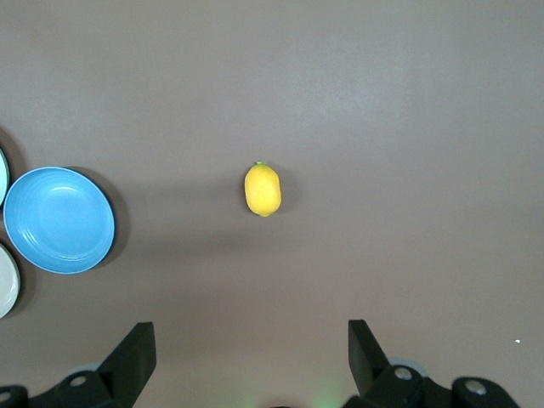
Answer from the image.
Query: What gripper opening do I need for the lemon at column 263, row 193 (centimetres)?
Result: 5.6 centimetres
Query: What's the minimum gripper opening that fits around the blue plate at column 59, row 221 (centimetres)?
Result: 19.7 centimetres
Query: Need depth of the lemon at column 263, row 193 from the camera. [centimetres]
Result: 53.8 centimetres
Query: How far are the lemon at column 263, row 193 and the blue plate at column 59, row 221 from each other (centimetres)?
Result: 38.3 centimetres
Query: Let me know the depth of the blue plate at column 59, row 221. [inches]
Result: 23.5 inches
